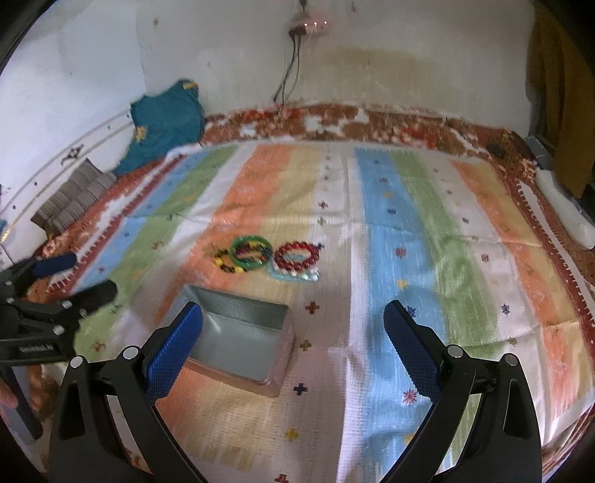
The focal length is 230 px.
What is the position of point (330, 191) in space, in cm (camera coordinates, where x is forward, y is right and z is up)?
(49.2, 7.4, 11.4)

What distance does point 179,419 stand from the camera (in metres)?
0.180

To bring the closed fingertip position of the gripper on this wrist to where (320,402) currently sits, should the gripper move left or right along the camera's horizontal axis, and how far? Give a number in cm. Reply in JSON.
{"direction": "right", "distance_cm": 2.4}

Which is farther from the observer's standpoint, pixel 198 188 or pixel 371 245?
pixel 198 188

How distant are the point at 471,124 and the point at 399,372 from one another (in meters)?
1.096

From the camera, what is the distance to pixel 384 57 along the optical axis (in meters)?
0.668

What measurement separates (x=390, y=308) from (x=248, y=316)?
20.7cm

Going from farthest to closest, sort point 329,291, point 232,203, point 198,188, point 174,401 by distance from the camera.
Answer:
point 198,188, point 232,203, point 329,291, point 174,401

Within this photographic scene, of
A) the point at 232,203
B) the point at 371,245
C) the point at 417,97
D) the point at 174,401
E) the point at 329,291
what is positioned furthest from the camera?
the point at 417,97

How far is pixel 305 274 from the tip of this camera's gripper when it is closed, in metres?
0.205

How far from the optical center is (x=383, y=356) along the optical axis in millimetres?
238

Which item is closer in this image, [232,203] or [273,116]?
[232,203]

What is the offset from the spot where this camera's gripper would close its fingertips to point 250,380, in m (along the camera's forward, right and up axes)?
(0.047, -0.042, -0.087)

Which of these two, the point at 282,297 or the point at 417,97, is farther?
the point at 417,97

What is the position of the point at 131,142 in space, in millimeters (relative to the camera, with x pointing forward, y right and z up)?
(815, -803, 489)

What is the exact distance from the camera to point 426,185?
0.506 meters

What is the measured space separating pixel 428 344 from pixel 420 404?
211mm

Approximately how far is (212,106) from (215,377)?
1205 mm

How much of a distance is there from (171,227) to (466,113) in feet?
4.052

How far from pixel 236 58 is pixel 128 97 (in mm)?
645

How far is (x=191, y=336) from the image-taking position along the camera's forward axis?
95 mm

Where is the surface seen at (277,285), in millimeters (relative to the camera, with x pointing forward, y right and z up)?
(337, -29, -63)

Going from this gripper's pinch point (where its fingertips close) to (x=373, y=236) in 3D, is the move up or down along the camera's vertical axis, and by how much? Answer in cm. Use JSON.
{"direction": "up", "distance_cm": 4.7}

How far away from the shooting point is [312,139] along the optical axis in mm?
739

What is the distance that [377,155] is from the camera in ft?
2.067

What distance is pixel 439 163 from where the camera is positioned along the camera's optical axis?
1.958ft

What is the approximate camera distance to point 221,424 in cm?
18.3
